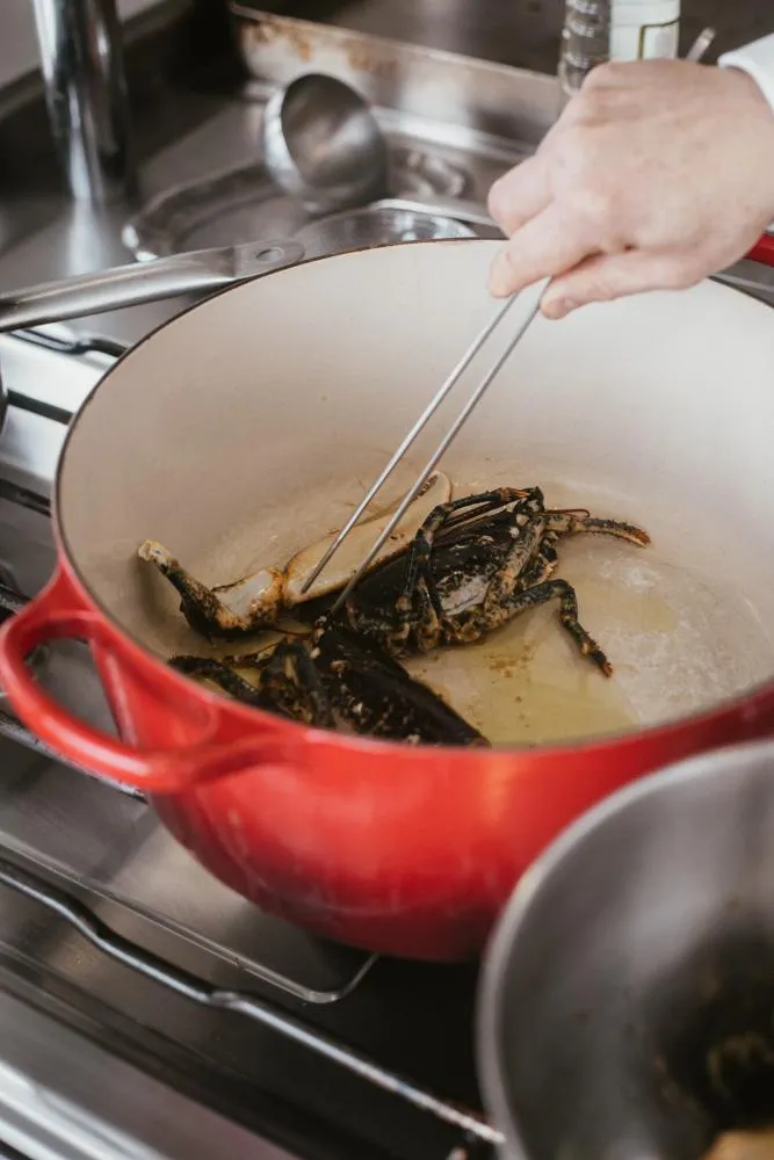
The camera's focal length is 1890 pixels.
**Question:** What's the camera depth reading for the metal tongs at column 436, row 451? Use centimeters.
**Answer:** about 90.4 centimetres

